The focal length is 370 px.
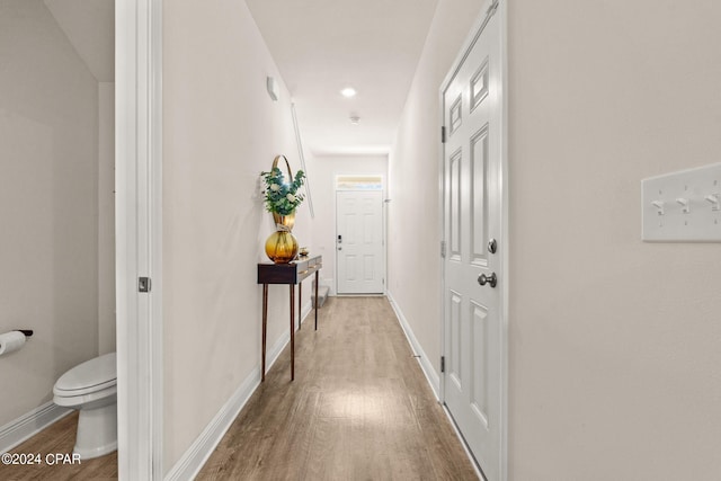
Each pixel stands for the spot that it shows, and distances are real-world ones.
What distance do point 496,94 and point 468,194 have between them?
53cm

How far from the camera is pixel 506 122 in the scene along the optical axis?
1.29 m

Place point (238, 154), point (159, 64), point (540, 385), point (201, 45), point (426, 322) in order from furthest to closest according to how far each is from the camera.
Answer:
point (426, 322) → point (238, 154) → point (201, 45) → point (159, 64) → point (540, 385)

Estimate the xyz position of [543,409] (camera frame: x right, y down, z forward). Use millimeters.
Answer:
(527, 486, 1059)

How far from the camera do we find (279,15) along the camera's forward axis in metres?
2.64

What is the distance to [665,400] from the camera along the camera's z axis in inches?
25.5

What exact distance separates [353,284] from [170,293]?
5381mm

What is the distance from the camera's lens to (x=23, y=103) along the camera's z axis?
2.02 meters

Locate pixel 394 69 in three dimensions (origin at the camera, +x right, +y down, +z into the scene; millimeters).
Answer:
(324, -1614, 3467)

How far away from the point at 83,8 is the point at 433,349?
120 inches

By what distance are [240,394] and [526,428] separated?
1719 mm

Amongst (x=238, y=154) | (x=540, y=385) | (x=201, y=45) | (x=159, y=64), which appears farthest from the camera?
(x=238, y=154)

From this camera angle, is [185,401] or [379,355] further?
[379,355]

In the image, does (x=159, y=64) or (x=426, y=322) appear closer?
(x=159, y=64)

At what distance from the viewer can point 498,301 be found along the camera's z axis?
1.38 m

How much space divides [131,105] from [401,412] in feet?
6.69

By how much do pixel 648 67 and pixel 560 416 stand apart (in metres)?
0.84

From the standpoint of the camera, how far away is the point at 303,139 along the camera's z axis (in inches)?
225

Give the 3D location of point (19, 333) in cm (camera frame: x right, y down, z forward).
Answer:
(-176, 48, 190)

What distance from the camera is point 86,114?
7.91ft

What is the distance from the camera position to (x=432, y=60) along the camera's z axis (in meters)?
2.72

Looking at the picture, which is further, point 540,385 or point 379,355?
point 379,355

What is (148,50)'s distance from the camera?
4.47 ft
